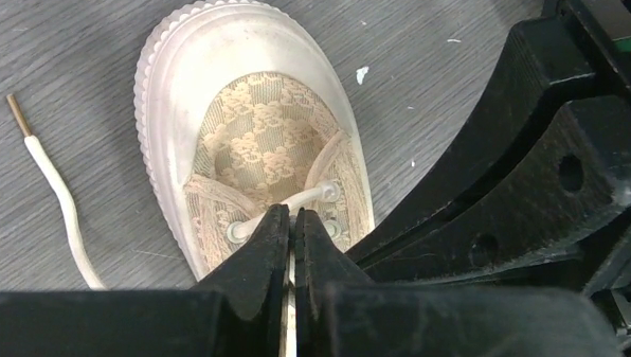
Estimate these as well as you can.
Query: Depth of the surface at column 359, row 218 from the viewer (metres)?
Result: roughly 0.212 metres
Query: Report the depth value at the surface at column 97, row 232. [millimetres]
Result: roughly 209 millimetres
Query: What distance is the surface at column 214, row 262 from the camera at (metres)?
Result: roughly 0.183 metres
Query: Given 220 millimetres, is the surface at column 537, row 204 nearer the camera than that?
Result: yes
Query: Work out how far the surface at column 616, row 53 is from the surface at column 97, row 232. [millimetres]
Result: roughly 206 millimetres
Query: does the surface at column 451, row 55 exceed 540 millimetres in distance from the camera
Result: no
